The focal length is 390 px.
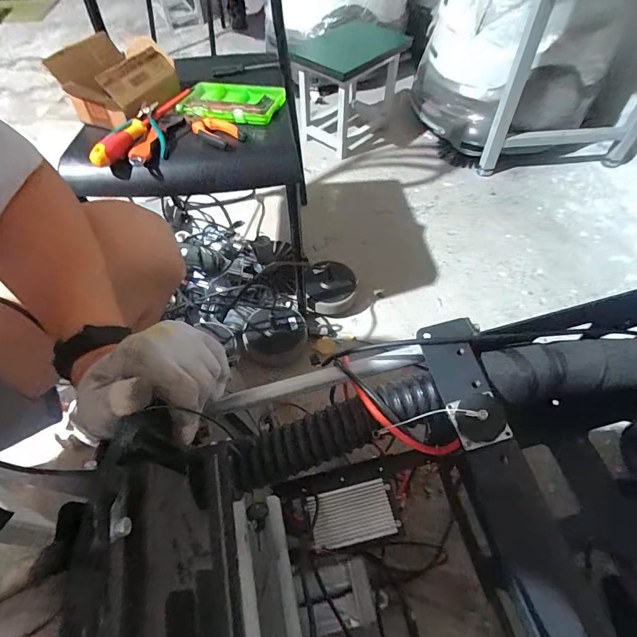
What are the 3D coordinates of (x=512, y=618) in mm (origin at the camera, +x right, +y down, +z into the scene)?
(220, 342, 440)

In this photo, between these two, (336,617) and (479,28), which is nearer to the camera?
(336,617)

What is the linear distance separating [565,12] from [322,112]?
0.907 m

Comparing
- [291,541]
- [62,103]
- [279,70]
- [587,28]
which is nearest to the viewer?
[291,541]

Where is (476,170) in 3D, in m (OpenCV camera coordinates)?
(0.550, -0.517, 1.346)

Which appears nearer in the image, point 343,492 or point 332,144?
point 343,492

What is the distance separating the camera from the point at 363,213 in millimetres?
1235

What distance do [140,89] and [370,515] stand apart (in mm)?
802

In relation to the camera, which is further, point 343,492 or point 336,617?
point 343,492

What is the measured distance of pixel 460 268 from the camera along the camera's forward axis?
1.078 metres

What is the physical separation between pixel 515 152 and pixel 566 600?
1.307m

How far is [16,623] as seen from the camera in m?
0.210

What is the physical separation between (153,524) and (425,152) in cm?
149.4

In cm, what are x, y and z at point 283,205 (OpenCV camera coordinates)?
(-11.8, -38.3, 130.6)

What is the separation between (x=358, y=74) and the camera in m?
1.130

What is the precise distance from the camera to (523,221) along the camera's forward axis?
1.213 m

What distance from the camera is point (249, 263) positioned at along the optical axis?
1.078 m

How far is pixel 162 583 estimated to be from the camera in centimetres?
23.2

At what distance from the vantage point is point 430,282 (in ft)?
3.572

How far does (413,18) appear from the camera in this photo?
6.307 ft

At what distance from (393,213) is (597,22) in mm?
781

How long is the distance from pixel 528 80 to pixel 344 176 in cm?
63.3

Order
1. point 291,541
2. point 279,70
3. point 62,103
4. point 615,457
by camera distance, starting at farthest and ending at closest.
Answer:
point 62,103, point 279,70, point 291,541, point 615,457
